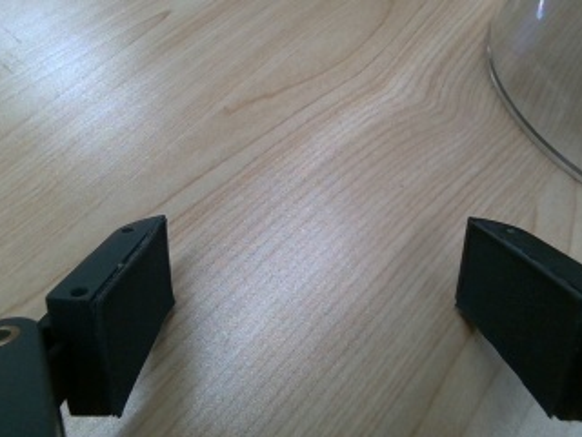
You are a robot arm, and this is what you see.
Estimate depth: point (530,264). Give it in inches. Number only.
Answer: 2.8
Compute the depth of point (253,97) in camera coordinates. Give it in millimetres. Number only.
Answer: 138
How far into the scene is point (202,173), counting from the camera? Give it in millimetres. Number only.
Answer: 122
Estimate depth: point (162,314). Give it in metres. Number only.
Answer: 0.094
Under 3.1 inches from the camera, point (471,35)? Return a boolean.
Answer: False
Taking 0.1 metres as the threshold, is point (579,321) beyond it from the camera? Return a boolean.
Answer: False
